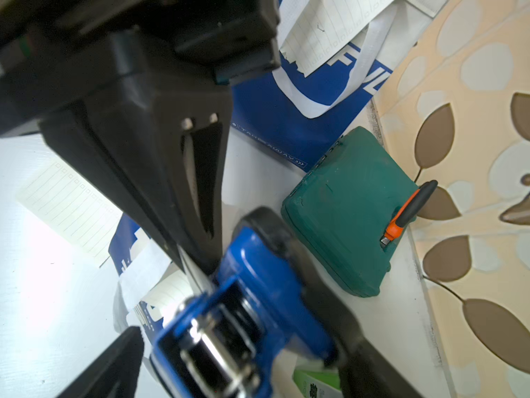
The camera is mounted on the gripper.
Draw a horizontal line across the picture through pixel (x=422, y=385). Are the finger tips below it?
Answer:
No
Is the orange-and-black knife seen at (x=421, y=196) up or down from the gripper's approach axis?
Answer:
Down
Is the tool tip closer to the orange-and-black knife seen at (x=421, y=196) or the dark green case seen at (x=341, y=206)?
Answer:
The dark green case
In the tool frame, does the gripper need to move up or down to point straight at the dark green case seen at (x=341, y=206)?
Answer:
Down
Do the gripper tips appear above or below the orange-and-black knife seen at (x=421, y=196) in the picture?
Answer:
Below
